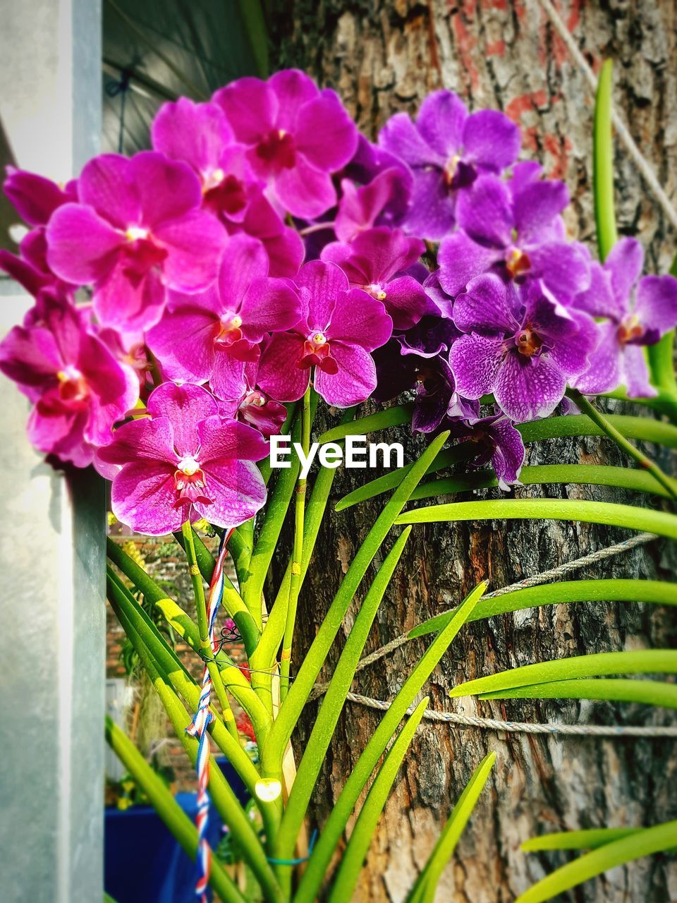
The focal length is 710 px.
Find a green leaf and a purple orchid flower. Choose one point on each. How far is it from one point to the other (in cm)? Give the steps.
Green leaf: pixel (340, 609), depth ≈ 38.2 cm
Purple orchid flower: pixel (135, 238), depth ≈ 32.3 cm
Difference across the image ≈ 20.4 cm
Depth difference = 38.2 − 32.3 = 5.9 cm
Straight-line distance = √(difference across the image² + depth difference²) = √(20.4² + 5.9²) = 21.2 cm
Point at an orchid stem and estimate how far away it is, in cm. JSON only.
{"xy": [296, 553], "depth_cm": 38.1}
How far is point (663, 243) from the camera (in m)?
0.566
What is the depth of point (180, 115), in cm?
33.0
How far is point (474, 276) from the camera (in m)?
0.361
